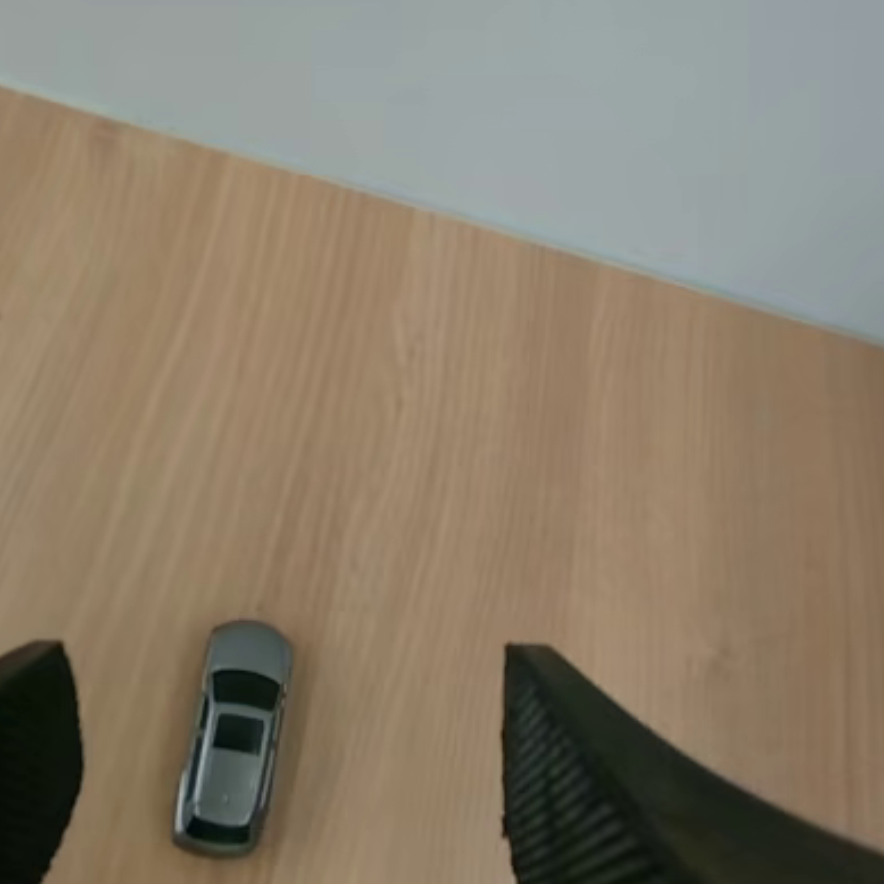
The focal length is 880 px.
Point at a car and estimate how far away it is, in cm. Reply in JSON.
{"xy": [226, 791], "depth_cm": 24.6}
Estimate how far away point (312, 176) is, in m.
0.372
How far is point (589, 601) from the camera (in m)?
0.318
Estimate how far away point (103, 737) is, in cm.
26.4
